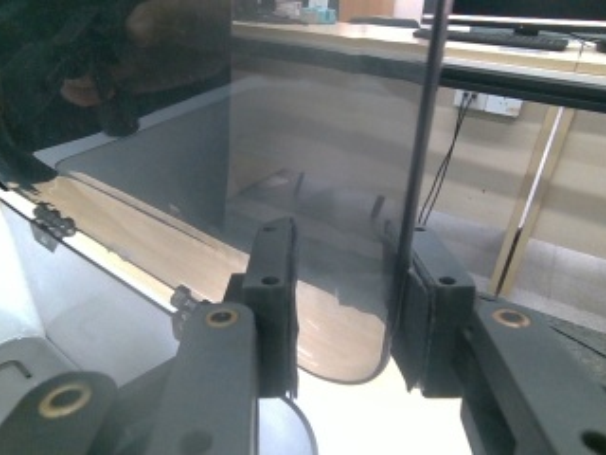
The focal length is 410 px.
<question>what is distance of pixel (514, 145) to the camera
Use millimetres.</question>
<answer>Roughly 1118 millimetres.</answer>
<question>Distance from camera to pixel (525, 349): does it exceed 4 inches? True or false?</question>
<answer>false</answer>
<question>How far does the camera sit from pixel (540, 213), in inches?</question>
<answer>Pixel (540, 213) sits about 46.2 inches away.</answer>
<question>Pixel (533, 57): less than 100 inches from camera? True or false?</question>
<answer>true</answer>
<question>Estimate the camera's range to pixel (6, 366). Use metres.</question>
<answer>0.235 metres from the camera.</answer>
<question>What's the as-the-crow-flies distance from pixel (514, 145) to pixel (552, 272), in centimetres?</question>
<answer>Best guess: 62.2 centimetres.</answer>
